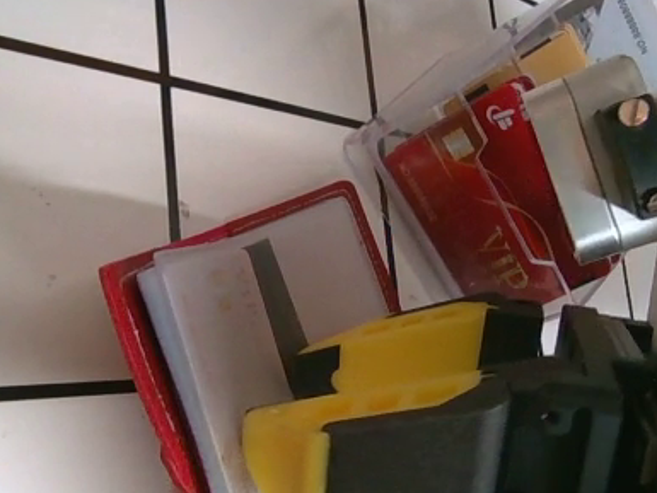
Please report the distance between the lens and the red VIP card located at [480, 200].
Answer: I'd say 0.28 meters.
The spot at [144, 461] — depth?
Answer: Close to 0.19 meters.
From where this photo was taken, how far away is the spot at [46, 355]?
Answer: Somewhere near 0.18 meters.
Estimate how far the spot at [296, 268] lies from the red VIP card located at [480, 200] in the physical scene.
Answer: Straight line: 0.08 meters.
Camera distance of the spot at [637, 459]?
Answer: Roughly 0.14 meters.
